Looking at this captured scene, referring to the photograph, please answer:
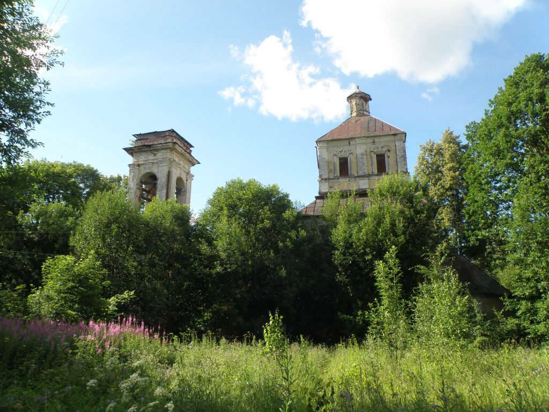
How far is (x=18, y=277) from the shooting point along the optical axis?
1825cm

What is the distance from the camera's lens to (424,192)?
68.4ft

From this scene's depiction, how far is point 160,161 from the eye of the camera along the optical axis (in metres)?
24.2

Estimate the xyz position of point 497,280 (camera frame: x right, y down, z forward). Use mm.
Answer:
(17728, 5895, 31062)

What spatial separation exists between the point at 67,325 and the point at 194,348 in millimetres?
3067

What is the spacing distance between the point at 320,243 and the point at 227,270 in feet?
15.7

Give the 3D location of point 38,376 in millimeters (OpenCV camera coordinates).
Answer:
(-3940, 2856, 6543)

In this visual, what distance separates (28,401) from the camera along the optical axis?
5.40m

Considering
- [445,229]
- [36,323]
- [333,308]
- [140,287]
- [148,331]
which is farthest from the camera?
[445,229]

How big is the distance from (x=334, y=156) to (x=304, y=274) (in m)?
10.5

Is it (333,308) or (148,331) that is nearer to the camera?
(148,331)

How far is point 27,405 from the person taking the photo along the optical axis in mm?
5191

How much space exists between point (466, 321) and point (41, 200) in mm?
22332

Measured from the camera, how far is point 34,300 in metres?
10.8

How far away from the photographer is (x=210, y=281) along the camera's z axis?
17.8m

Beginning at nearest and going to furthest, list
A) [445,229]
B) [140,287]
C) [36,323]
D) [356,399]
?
[356,399]
[36,323]
[140,287]
[445,229]

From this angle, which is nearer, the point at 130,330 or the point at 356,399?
the point at 356,399

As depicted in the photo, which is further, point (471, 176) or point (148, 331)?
point (471, 176)

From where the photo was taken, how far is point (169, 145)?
24.0 metres

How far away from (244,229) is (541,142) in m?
15.0

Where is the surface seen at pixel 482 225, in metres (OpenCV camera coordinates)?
(10.84, 1.02, 20.42)

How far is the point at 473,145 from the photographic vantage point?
869 inches

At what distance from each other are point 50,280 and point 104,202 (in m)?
6.26
